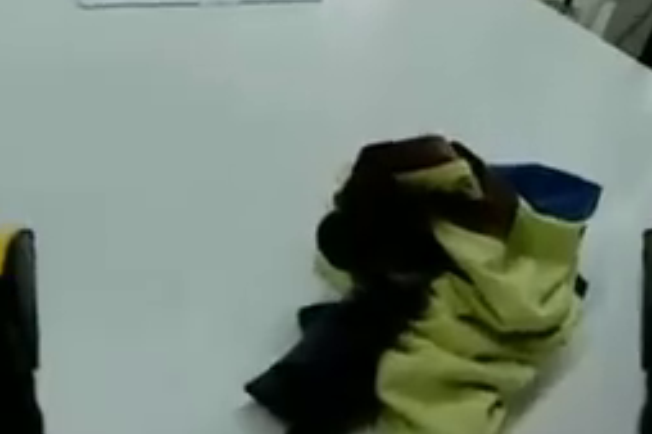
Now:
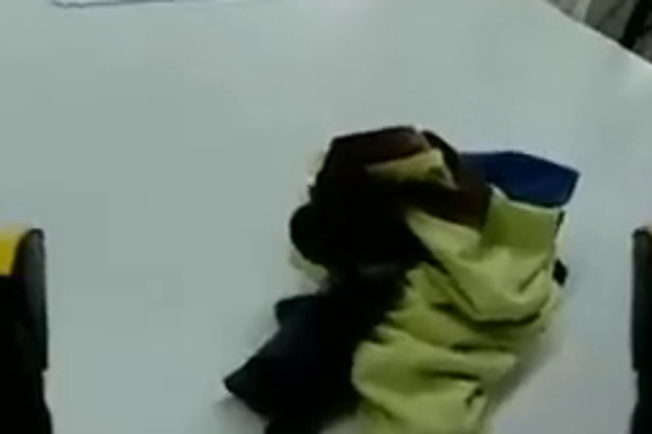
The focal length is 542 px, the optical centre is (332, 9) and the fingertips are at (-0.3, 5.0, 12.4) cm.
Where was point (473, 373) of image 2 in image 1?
[493, 384]
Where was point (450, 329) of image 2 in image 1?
[473, 340]
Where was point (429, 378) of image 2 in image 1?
[452, 388]
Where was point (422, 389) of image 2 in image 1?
[444, 398]
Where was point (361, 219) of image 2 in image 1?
[388, 227]
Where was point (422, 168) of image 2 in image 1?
[450, 177]
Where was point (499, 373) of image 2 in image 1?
[518, 385]
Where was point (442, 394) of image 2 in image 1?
[464, 404]
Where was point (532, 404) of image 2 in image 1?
[551, 415]
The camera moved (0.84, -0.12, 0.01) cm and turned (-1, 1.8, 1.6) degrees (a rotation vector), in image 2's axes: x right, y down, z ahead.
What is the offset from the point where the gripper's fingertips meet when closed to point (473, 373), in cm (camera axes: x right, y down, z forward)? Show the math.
In image 1: (493, 384)
Lens distortion: too large to triangulate
Depth: about 20.5 cm
Right of the camera: about 6.6 cm
Down from the camera: about 17.0 cm
From the fingertips = (right, down, depth) - fingertips = (6.6, 17.0, 20.5) - (-0.3, 5.0, 12.4) = (6.9, 12.0, 8.1) cm
Between the fingers? no
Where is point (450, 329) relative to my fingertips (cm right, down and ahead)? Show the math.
In image 1: (473, 340)
Lens distortion: too large to triangulate
Depth: about 21.9 cm
Right of the camera: about 5.6 cm
Down from the camera: about 15.1 cm
From the fingertips = (right, down, depth) - fingertips = (5.6, 15.1, 21.9) - (-0.3, 5.0, 12.4) = (5.9, 10.1, 9.5) cm
Between the fingers? no
